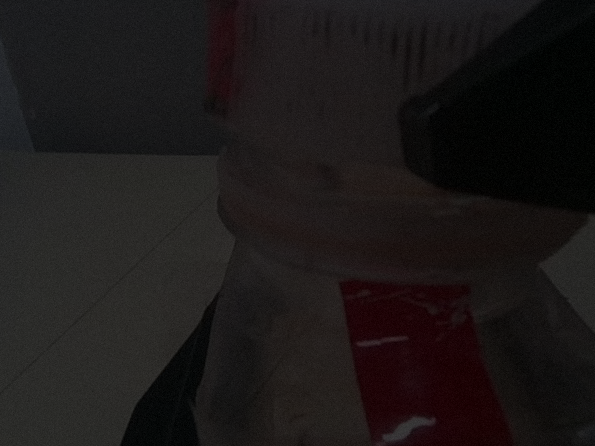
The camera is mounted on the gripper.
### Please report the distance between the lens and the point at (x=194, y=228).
0.463 meters

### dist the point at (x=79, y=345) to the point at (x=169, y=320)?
0.054 meters

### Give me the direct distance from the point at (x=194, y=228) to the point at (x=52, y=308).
0.139 meters

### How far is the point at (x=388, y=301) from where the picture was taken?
0.060 meters

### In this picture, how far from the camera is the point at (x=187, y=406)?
0.065 meters

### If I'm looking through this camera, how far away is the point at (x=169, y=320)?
0.334 meters

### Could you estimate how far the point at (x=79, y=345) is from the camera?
0.319 meters

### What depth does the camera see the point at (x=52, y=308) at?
0.360 meters

